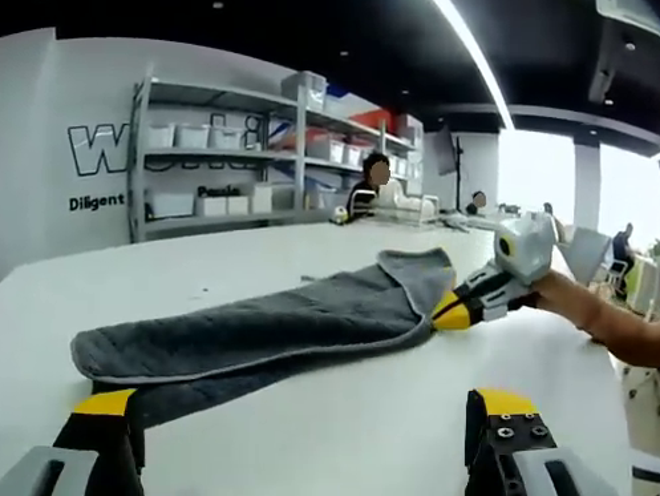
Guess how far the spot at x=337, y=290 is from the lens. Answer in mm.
About 436 mm from the camera.
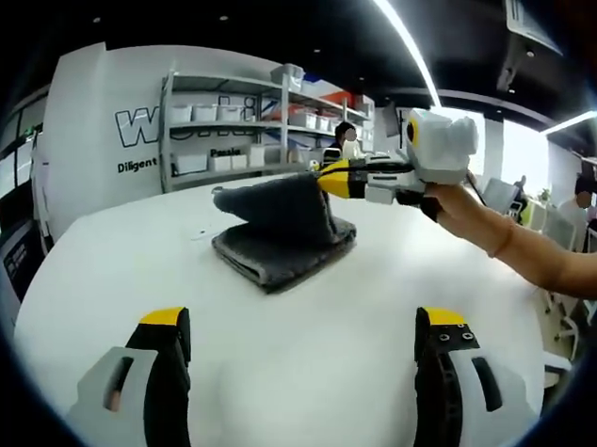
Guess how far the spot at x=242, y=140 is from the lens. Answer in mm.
About 2707 mm from the camera.
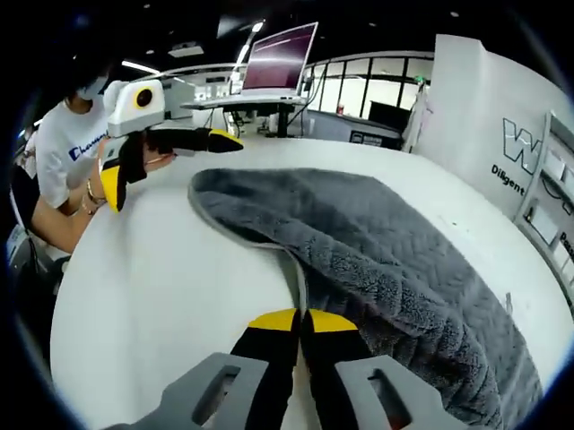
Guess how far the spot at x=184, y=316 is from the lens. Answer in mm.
About 104 mm from the camera.
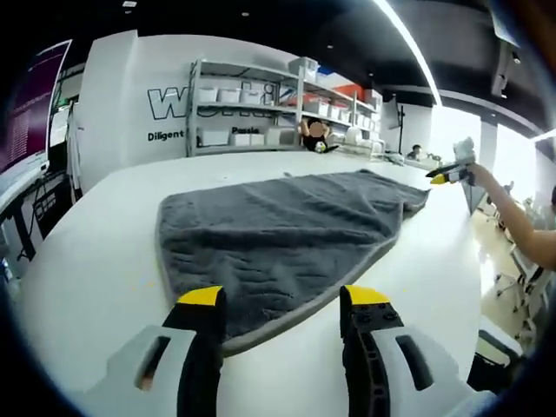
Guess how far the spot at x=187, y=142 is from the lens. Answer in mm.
About 2241 mm from the camera.
